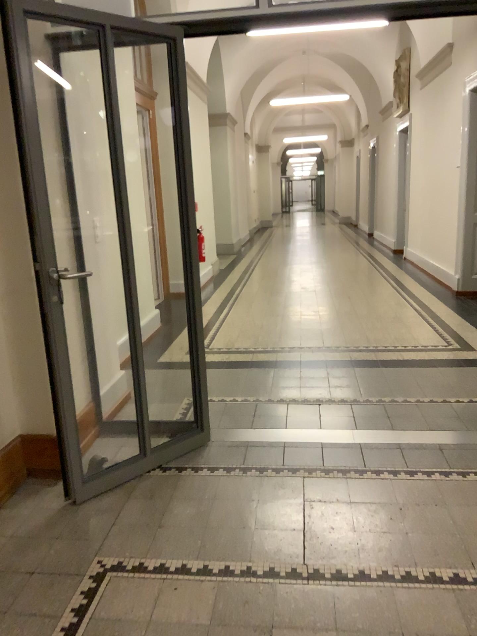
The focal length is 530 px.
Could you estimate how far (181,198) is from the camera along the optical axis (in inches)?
105

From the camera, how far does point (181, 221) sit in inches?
106

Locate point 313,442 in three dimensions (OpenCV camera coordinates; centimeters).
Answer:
(41, 71, 287)

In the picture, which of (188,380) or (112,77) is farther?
(188,380)

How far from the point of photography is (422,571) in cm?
187

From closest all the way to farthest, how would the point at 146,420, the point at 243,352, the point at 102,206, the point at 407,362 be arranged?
1. the point at 146,420
2. the point at 102,206
3. the point at 407,362
4. the point at 243,352

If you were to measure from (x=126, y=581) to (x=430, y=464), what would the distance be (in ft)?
4.98

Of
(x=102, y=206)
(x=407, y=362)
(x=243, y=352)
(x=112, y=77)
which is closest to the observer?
(x=112, y=77)

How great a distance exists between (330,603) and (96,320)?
200 cm

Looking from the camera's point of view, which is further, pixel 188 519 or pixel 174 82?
pixel 174 82

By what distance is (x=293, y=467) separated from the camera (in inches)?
103

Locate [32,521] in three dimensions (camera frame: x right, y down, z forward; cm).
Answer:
(-87, 90, 227)

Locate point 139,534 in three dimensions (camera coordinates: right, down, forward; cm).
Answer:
(-40, 90, 216)

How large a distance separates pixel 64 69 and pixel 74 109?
224 mm

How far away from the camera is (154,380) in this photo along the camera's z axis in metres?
3.93

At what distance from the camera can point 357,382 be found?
12.3 ft

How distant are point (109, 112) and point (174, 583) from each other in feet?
6.99

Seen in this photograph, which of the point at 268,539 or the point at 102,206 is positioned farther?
the point at 102,206

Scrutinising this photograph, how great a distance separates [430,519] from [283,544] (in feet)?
2.03

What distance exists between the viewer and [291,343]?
4.72 metres

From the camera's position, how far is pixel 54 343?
7.33 ft

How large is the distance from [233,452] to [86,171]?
1803mm

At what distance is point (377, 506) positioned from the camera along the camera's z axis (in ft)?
7.45
